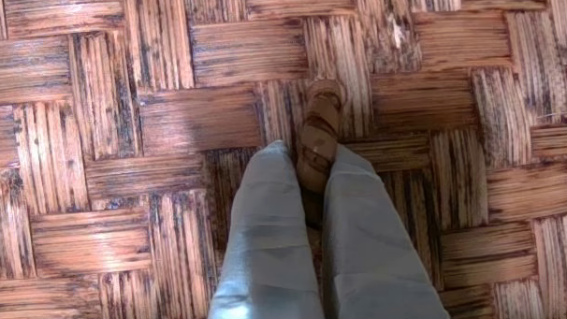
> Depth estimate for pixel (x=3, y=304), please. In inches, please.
Pixel (x=3, y=304) sits about 5.8 in away.
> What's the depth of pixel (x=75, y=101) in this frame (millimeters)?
About 152 mm from the camera.
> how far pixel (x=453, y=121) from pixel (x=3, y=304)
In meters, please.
0.127 m or so.
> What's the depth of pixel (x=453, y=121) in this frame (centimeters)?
Roughly 16.7 cm from the viewpoint.
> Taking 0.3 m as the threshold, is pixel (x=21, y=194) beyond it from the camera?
no
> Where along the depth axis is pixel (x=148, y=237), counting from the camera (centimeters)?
The depth is 15.2 cm.
